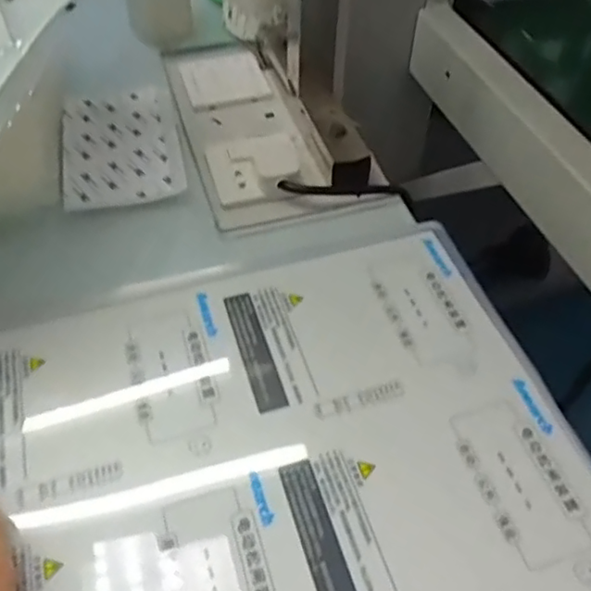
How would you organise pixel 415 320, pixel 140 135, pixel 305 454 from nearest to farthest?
pixel 305 454 → pixel 415 320 → pixel 140 135

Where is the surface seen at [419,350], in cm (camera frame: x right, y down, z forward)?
(8.5, 3.8, 41.7)

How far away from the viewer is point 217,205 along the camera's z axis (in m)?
0.544

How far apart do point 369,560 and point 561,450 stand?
13.9 cm

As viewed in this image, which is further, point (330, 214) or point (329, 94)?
point (329, 94)

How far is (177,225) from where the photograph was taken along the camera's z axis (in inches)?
20.36

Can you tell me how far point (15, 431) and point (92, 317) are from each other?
9.7cm

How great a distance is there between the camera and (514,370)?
0.403 metres

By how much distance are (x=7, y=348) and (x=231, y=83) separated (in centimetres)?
38.4

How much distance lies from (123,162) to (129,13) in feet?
0.744

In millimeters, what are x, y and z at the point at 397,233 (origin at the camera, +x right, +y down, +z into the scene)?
(86, -52, 511)

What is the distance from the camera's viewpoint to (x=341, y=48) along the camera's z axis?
1.931ft

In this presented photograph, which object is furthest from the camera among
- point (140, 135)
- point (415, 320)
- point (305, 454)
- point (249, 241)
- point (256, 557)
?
point (140, 135)

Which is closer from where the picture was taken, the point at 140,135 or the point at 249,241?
the point at 249,241

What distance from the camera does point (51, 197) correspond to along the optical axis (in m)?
0.524

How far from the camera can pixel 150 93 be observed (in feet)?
2.088

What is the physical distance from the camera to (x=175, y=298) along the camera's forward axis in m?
0.439

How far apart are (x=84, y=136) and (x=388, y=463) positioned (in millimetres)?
427

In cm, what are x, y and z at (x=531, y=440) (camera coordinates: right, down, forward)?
(14.5, 8.9, 37.5)

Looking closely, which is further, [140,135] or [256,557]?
[140,135]

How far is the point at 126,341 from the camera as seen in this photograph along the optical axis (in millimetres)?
418

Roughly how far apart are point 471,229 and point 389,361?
0.738m

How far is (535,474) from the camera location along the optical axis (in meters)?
0.361
